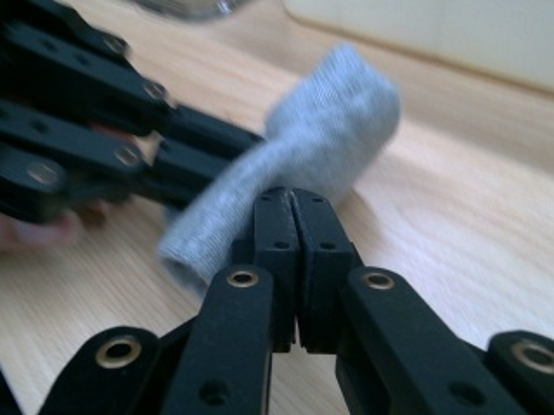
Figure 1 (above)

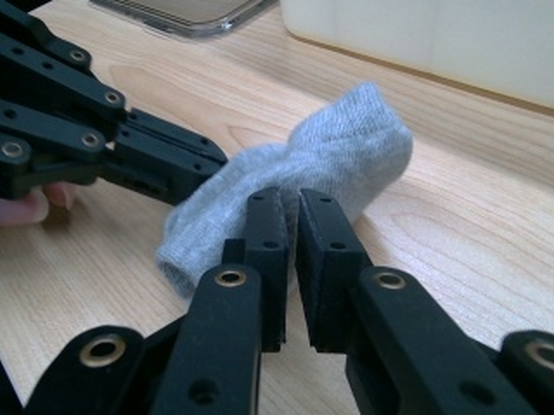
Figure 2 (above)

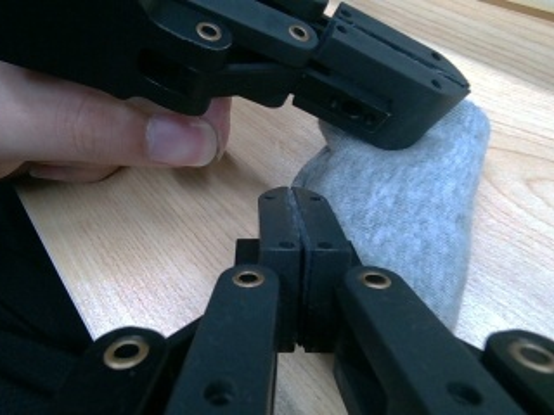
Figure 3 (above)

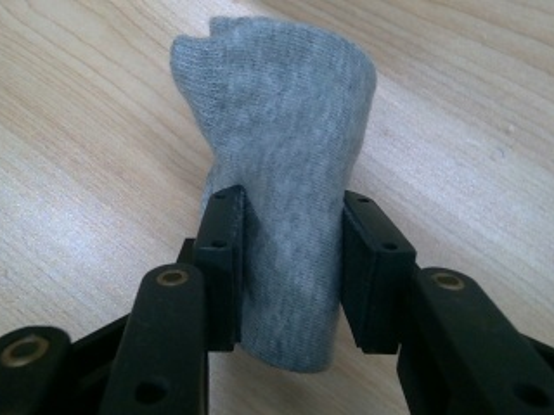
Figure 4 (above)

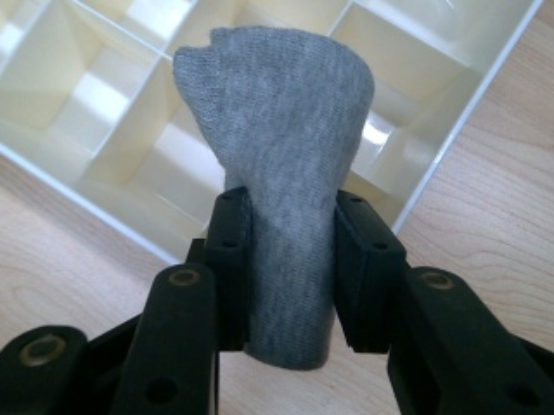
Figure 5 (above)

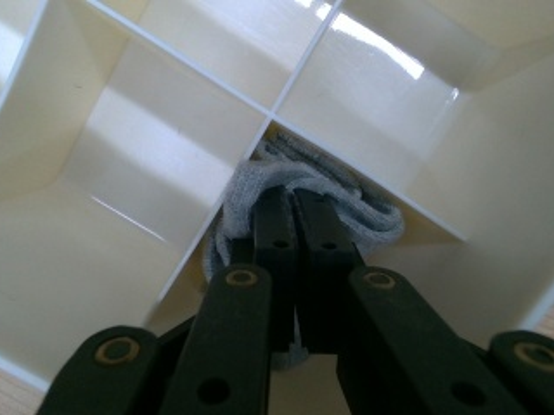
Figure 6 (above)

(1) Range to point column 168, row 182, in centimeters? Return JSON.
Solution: {"answer_cm": 13.8}
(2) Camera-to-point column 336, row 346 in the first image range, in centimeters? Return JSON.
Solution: {"answer_cm": 7.8}
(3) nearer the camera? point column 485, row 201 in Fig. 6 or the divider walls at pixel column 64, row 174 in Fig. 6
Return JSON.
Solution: {"answer": "point column 485, row 201 in Fig. 6"}
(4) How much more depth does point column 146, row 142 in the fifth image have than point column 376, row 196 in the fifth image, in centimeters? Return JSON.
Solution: {"answer_cm": 3.3}
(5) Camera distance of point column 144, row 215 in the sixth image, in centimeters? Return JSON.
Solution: {"answer_cm": 14.0}
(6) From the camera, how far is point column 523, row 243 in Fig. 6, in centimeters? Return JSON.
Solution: {"answer_cm": 7.9}
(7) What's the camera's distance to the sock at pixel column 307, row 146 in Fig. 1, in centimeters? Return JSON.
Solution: {"answer_cm": 9.6}
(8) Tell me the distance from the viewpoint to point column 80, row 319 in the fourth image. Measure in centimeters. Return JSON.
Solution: {"answer_cm": 12.2}
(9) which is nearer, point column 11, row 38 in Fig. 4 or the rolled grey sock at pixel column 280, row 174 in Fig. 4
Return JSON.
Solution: {"answer": "rolled grey sock at pixel column 280, row 174 in Fig. 4"}
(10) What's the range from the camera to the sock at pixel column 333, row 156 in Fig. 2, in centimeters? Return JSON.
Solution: {"answer_cm": 9.4}
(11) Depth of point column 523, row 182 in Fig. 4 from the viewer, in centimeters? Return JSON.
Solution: {"answer_cm": 12.8}
